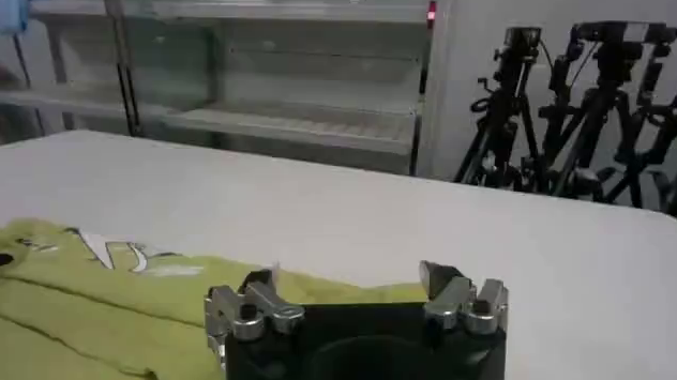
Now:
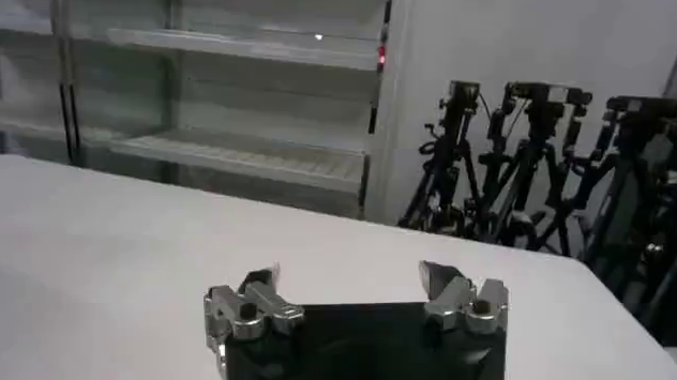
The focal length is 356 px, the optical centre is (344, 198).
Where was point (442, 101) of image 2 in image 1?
[497, 51]
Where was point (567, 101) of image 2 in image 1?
[646, 40]
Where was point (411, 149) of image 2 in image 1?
[462, 109]
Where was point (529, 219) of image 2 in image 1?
[595, 177]
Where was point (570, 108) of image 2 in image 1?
[649, 48]
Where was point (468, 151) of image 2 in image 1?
[526, 105]
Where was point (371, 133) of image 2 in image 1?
[422, 93]
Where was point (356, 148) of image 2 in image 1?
[405, 108]
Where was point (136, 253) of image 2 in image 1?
[203, 216]
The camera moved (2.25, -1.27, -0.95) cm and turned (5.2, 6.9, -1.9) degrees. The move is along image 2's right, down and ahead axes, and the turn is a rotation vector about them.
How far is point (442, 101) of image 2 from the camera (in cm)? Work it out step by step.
In image 1: (497, 51)
Lens distortion: small
Without the rotation = (497, 51) rotated by (-5.2, -6.9, 1.9) degrees = (449, 97)
Shift in x = 449 - 442 = 7 px, too small to triangulate
Estimated depth ≈ 114.5 cm
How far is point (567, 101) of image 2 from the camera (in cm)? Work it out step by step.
In image 1: (646, 40)
Lens distortion: small
Without the rotation = (646, 40) rotated by (-5.2, -6.9, 1.9) degrees = (575, 97)
Shift in x = 575 - 567 = 8 px, too small to triangulate
Estimated depth ≈ 107.2 cm
